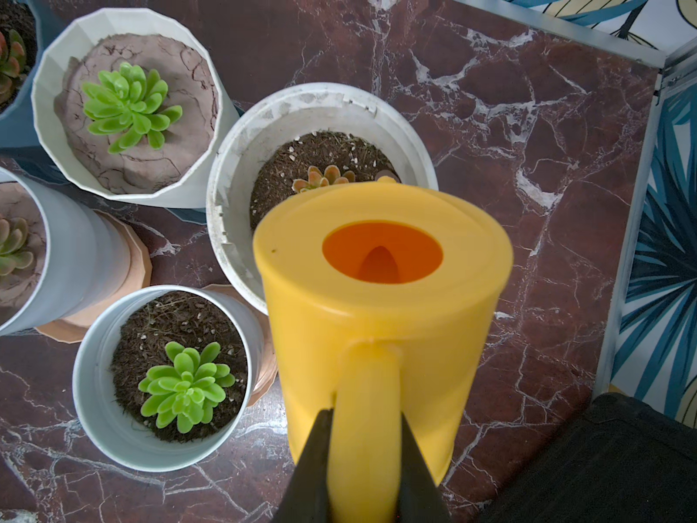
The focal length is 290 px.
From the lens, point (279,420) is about 0.353 m away.
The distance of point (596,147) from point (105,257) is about 0.573 m.
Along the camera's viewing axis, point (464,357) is 0.091 m out.
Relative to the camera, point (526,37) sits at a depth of 0.361 m.
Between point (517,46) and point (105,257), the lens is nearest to point (105,257).
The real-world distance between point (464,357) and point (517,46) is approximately 0.431 m.
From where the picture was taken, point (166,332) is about 0.256 m away.
